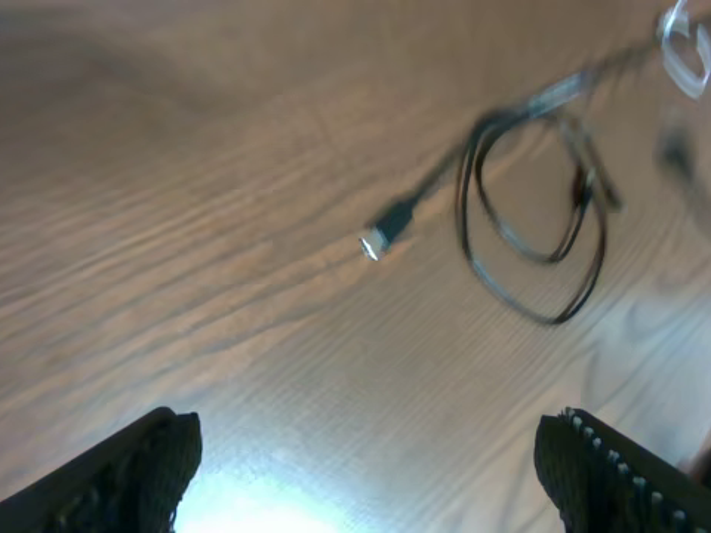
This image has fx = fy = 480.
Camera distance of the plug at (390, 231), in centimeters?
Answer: Looks like 33.5 cm.
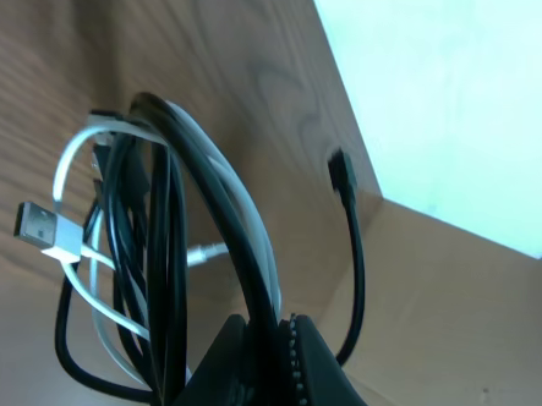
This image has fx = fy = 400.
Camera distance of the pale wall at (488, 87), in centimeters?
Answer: Looks like 40.2 cm.
